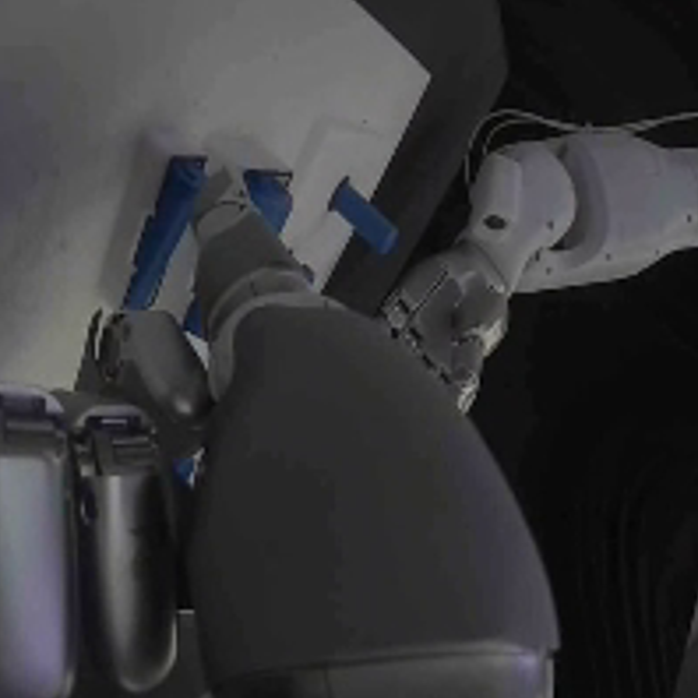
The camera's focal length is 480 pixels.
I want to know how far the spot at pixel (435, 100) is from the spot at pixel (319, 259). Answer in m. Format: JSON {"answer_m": 0.174}
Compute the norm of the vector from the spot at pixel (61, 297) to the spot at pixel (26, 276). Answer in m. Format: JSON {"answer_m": 0.020}
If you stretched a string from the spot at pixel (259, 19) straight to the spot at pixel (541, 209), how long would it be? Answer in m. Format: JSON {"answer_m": 0.333}
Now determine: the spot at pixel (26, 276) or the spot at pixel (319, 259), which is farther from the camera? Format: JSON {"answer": "spot at pixel (319, 259)"}
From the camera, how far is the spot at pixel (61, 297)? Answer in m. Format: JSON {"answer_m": 0.145}
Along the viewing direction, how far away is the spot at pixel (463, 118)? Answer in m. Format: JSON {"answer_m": 0.561}
